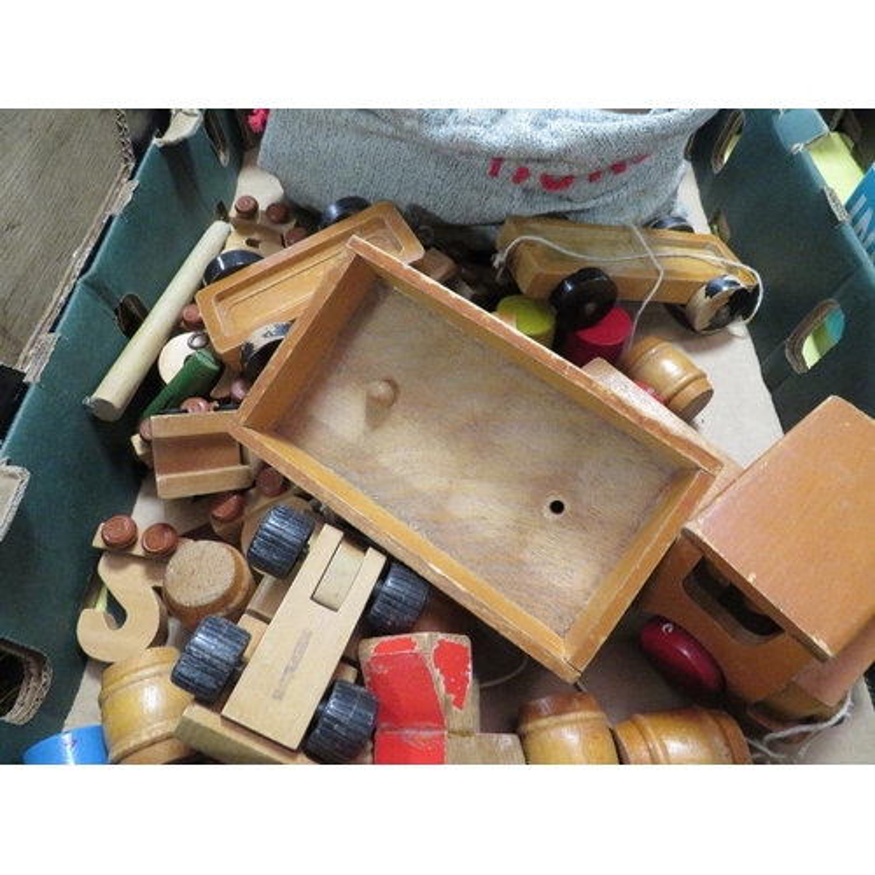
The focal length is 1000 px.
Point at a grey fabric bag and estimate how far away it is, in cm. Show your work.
Position in the image: (483, 161)
Edges: (259, 158), (683, 165)
Span in the image = √((683 − 259)² + (165 − 158)²) = 424 px
Real span ≈ 31.3 cm
Distance from the camera = focal length × real span ÷ span in the image = 1000 × 31.3 ÷ 424 = 73.8 cm
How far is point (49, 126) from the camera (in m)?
0.674
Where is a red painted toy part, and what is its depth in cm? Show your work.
Position in the image: (417, 681)
Edges: (368, 688), (471, 672)
Span in the image = √((471 − 368)² + (688 − 672)²) = 104 px
Real span ≈ 6.0 cm
Distance from the camera = focal length × real span ÷ span in the image = 1000 × 6.0 ÷ 104 = 57.7 cm
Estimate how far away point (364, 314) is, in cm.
62.5
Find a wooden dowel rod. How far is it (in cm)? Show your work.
Position in the image: (156, 329)
Edges: (98, 417), (224, 223)
Span in the image = √((224 − 98)² + (417 − 223)²) = 231 px
Real span ≈ 16.5 cm
Distance from the camera = focal length × real span ÷ span in the image = 1000 × 16.5 ÷ 231 = 71.4 cm
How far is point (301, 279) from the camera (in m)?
0.739
